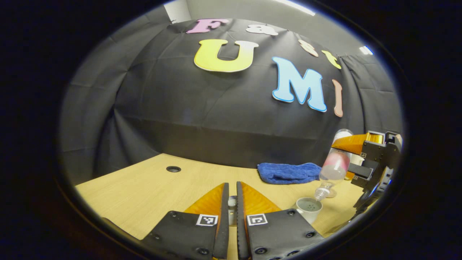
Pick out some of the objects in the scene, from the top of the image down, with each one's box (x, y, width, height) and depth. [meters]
1. yellow letter U: [194, 39, 64, 33], 0.471 m
2. blue letter M: [272, 57, 55, 55], 0.502 m
3. blue towel: [257, 163, 64, 21], 0.395 m

